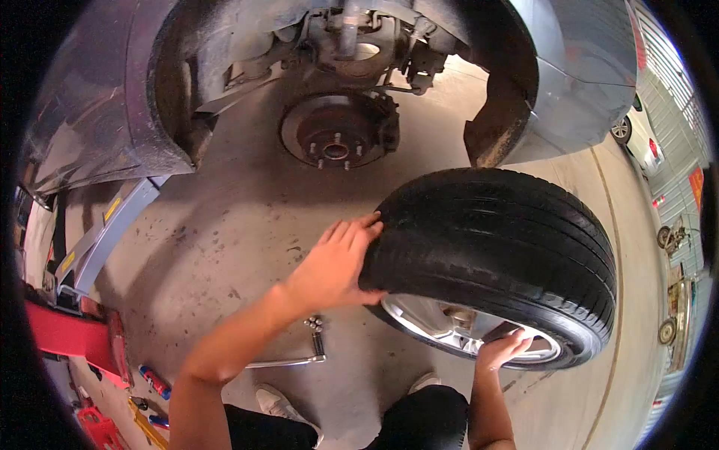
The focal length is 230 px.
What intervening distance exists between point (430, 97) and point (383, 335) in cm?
135.2

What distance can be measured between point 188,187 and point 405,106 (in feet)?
3.946

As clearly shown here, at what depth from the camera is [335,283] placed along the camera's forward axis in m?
0.315

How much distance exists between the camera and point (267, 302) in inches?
11.46

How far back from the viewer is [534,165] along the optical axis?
1.153m

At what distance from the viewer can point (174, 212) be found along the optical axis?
0.744 meters

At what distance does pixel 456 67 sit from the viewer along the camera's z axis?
1600mm

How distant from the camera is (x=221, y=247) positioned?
28.67 inches

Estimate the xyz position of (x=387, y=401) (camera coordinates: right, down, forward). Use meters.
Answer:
(0.071, 0.614, 0.604)

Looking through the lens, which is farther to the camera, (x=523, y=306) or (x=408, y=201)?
(x=408, y=201)

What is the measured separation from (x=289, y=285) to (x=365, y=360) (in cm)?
51.5

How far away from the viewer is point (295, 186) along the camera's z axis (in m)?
0.893

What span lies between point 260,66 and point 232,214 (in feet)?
1.807

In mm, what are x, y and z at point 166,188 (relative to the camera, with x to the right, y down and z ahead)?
(-946, -149, 775)

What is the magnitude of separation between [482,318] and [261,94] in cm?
125.5

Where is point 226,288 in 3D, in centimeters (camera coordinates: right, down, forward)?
(-48.9, 24.0, 67.7)

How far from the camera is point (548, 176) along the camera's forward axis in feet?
3.956

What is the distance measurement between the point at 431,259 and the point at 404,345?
583 millimetres

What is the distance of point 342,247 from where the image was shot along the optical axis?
1.106 ft
